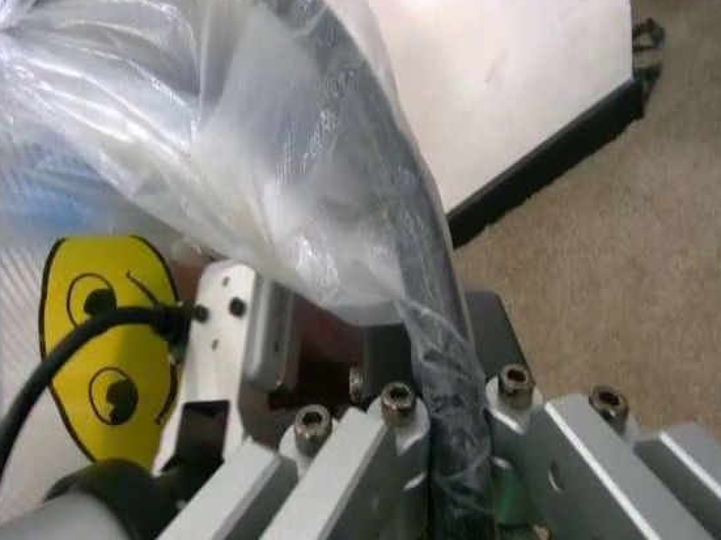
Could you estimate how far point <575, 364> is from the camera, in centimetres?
43.8 centimetres
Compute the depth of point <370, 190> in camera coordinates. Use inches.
3.9 inches
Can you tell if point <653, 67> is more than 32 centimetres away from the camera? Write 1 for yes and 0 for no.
1
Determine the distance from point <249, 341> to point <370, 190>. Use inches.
3.4 inches
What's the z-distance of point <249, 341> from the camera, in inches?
6.4 inches
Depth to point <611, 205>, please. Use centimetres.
51.2 centimetres
